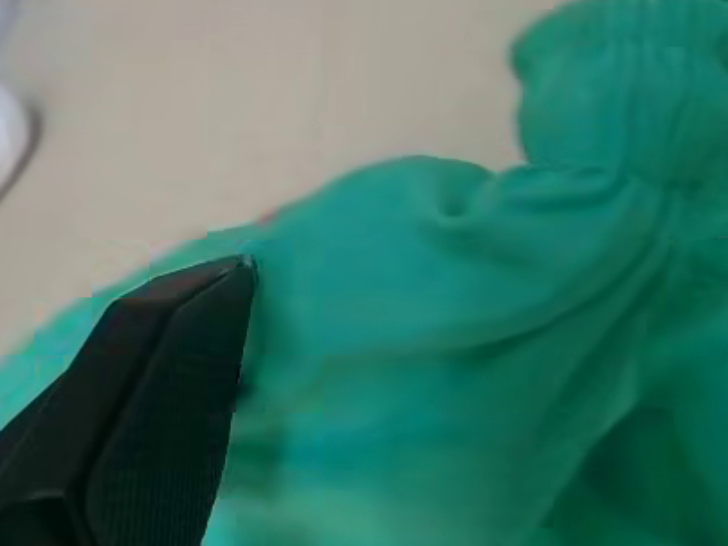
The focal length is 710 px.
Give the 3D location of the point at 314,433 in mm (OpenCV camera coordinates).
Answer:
(-7, 23, 105)

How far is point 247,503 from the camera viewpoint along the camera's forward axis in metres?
0.105

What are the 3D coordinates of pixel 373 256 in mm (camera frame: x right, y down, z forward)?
(2, -3, 108)

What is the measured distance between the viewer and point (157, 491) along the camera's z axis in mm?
76

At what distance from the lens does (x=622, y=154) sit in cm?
11.3

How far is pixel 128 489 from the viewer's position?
0.070 metres

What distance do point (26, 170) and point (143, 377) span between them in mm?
478

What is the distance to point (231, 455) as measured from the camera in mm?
106

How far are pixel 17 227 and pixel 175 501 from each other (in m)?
0.433

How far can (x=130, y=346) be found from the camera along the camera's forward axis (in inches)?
2.97

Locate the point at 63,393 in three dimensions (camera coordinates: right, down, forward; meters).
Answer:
(-0.028, 0.011, 0.071)

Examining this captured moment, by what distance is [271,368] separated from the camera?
10.4 cm

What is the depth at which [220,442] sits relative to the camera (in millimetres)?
96

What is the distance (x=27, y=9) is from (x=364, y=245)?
0.653 metres

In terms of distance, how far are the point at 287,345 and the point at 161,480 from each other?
31 millimetres

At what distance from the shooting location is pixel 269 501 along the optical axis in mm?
105

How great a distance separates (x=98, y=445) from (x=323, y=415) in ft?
0.141

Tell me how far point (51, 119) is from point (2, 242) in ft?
0.342
